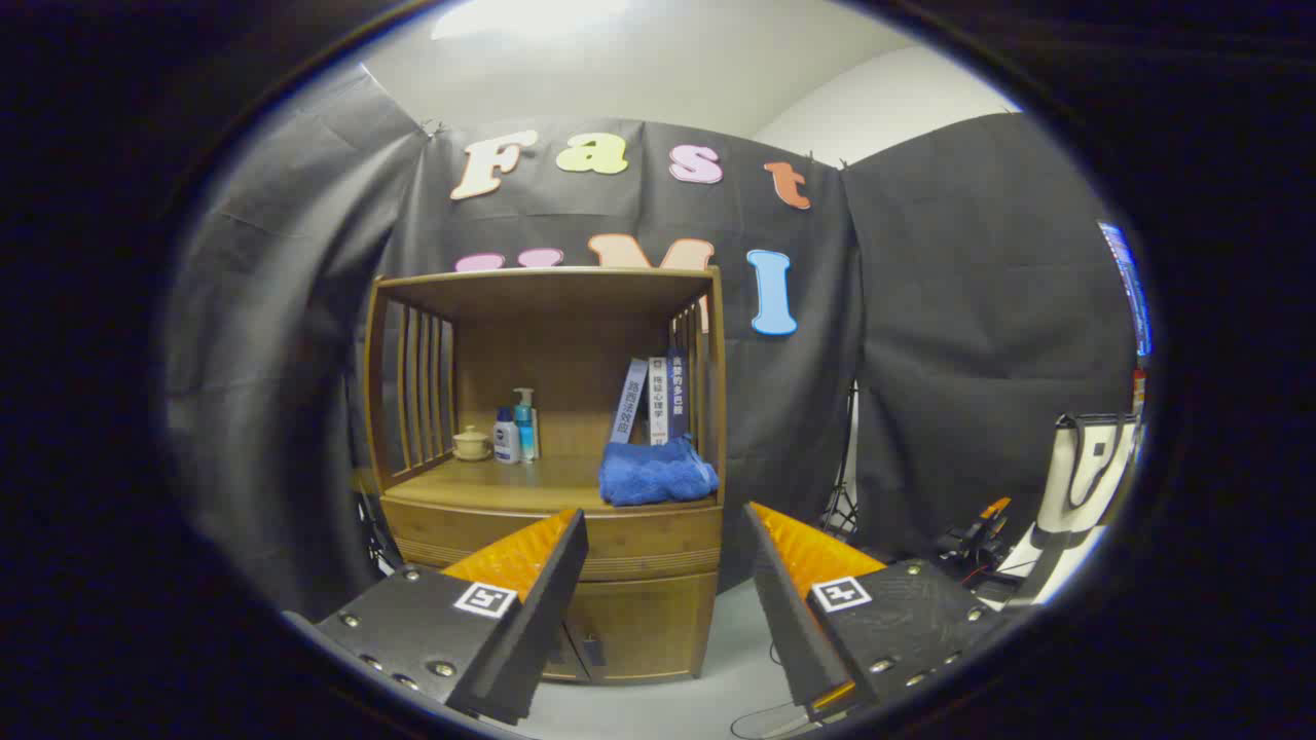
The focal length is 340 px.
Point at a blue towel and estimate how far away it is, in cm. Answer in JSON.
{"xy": [651, 474], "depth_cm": 45.7}
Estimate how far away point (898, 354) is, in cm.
93.5
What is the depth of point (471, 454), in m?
0.633
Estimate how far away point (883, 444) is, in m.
0.999
